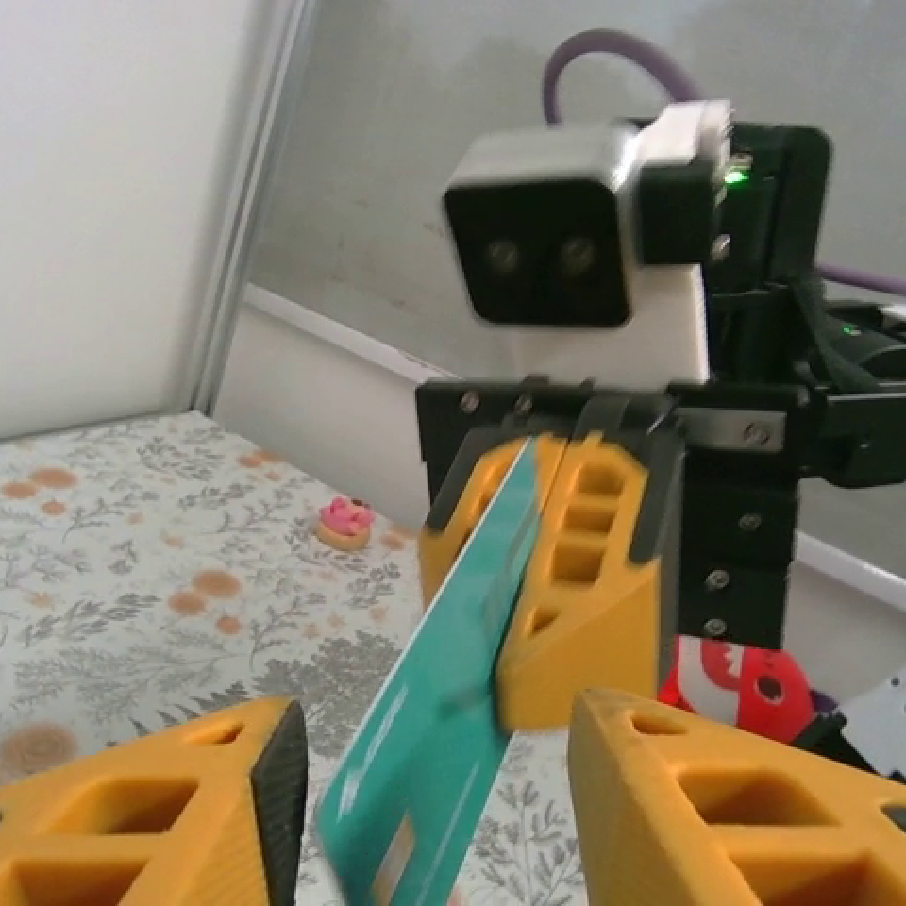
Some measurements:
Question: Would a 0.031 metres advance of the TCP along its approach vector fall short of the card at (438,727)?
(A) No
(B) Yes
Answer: A

